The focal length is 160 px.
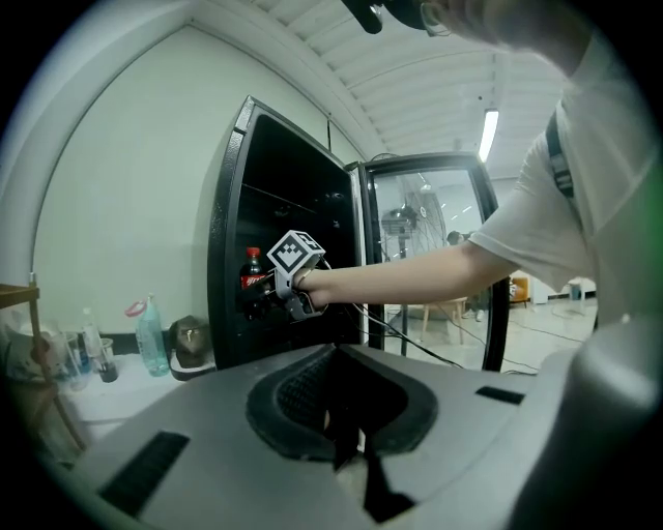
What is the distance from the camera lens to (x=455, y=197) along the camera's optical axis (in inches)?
14.35

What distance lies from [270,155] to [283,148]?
37 millimetres

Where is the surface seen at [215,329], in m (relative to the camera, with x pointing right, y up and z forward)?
(-0.145, -0.081, 0.159)

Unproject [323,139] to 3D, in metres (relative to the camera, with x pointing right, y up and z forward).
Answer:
(-0.097, 1.279, 1.342)

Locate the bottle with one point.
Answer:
[251,272]

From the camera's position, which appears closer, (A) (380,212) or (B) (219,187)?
(B) (219,187)

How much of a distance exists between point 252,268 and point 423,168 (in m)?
0.528

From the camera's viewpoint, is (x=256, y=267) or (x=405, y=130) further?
(x=405, y=130)

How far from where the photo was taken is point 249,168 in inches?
13.45

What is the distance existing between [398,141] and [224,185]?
119.87 inches

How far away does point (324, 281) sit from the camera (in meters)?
0.270

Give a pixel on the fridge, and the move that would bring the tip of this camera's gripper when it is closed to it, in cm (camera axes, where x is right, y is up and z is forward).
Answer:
(233, 208), offset (-14.4, 13.0, 7.6)

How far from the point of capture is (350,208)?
0.453 m

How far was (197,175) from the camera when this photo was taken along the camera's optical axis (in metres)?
0.525

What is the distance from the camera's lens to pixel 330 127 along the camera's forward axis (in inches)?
58.81

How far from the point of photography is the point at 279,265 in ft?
0.876

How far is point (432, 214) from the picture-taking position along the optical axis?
1.304 feet

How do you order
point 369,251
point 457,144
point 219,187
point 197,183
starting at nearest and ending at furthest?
point 219,187 → point 369,251 → point 197,183 → point 457,144

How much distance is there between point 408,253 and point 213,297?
45.2 centimetres
